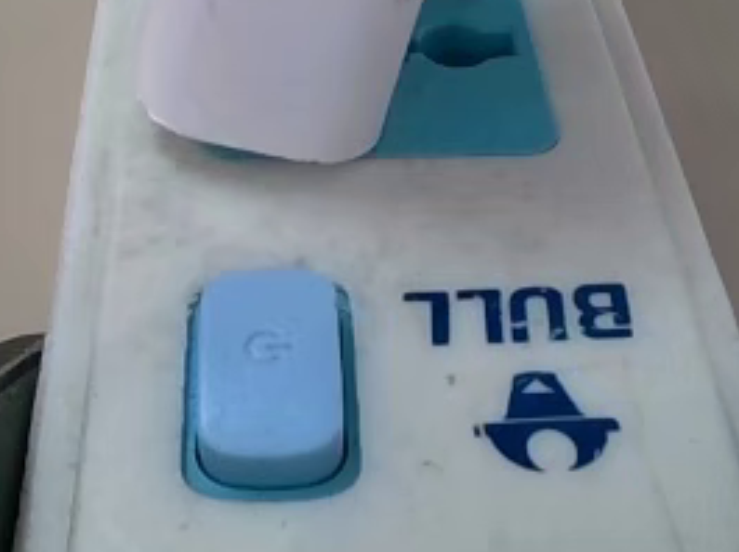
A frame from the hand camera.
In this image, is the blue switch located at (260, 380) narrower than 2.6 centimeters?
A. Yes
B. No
A. Yes
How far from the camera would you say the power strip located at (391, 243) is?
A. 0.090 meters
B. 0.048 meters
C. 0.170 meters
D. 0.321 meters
A. 0.090 meters
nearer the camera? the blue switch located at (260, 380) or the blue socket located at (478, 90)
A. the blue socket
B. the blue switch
B. the blue switch
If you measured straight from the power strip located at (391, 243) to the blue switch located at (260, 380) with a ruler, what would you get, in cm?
1.8 centimeters.
